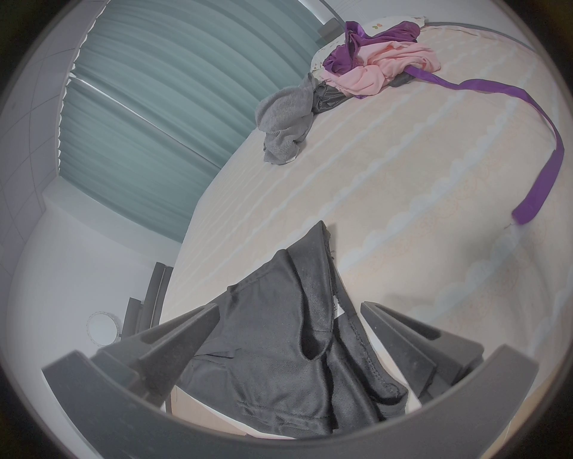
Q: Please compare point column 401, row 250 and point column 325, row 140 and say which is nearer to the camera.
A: Point column 401, row 250
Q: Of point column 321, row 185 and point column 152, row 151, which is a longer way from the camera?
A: Point column 152, row 151
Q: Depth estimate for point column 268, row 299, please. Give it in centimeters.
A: 17.8 cm
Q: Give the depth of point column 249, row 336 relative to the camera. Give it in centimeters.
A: 16.9 cm
